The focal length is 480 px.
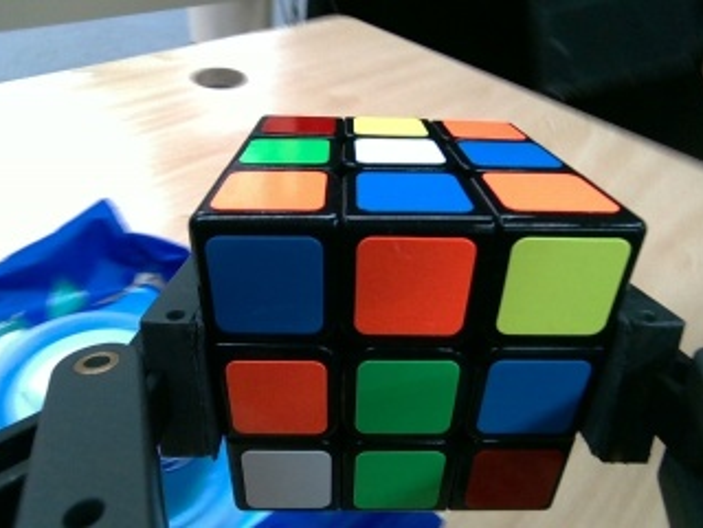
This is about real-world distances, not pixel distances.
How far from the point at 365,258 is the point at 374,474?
0.040 meters

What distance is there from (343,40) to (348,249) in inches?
21.61

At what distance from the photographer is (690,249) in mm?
329

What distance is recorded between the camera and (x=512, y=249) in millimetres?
62

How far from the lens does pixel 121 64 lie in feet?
1.437

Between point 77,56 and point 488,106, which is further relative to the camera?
point 77,56

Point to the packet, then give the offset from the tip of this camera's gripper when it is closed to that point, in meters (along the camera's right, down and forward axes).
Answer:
(14, 320), offset (-0.148, 0.022, 0.083)

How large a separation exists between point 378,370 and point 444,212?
0.082 ft

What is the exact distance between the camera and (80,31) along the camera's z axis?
1.518 m

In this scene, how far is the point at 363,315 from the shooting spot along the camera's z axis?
6.7cm

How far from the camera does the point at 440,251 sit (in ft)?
0.206

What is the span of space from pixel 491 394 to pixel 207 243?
4.6 centimetres

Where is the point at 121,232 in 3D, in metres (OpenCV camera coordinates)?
(-0.107, -0.015, 0.218)

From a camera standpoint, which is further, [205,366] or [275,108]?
[275,108]

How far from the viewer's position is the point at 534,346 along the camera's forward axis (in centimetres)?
6.8

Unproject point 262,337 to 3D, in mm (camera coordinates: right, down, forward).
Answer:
(-13, 11, 68)

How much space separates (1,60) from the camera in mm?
1341

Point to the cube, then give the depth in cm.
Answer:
(414, 306), 6.6 cm

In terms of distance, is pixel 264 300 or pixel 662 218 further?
pixel 662 218
